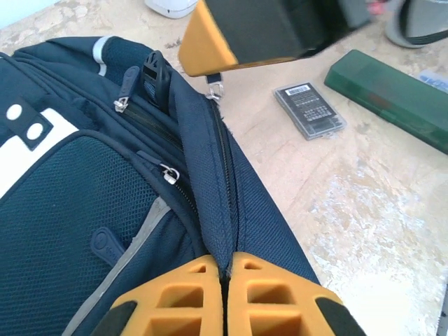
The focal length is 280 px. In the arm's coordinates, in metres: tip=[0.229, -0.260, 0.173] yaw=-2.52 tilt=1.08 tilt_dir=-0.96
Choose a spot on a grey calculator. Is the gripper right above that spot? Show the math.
Grey calculator: pixel (308, 110)
Where the gripper would land: (227, 269)
Gap right in the image: about 0.110 m
Gap up in the image: about 0.242 m
Image right, in the arm's axes = (cos(yaw), sin(yaw)) = (cos(-2.52), sin(-2.52)) = (-0.813, -0.582)
Image up, in the arm's axes = (-sin(yaw), cos(yaw)) = (0.582, -0.813)
Move = gap right * image right + gap up * image up = 0.110 * (-0.813, -0.582) + 0.242 * (0.582, -0.813) = (0.051, -0.261) m
Target = tip + move = (0.229, -0.260) + (0.051, -0.261) = (0.280, -0.521) m
Distance to move = sqrt(0.051^2 + (-0.261)^2) = 0.266 m
Lined up (within 0.02 m)? 0.266 >= 0.02, so no
